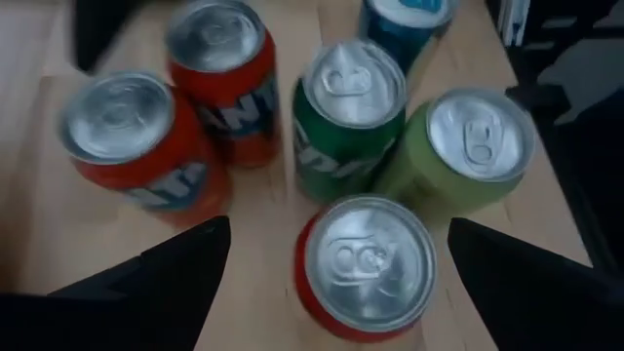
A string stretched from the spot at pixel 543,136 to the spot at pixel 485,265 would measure 269mm.
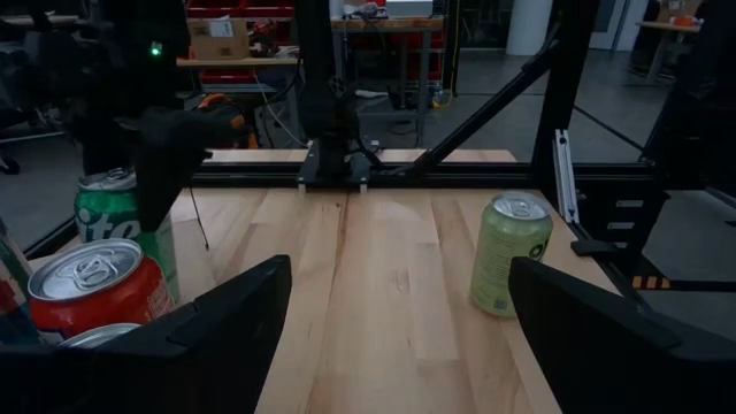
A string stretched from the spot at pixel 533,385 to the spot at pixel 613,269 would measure 221mm.
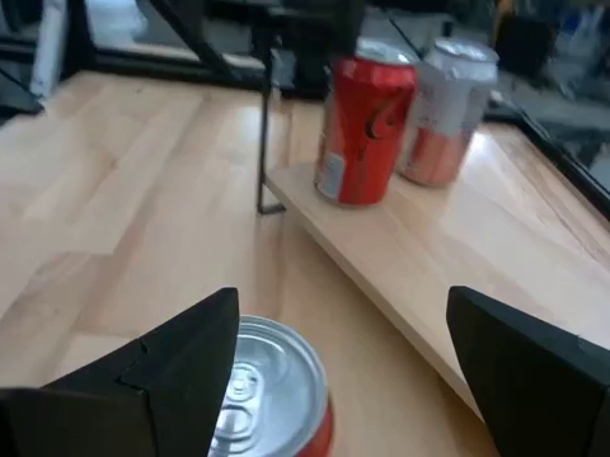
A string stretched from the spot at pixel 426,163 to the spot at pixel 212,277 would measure 221mm.
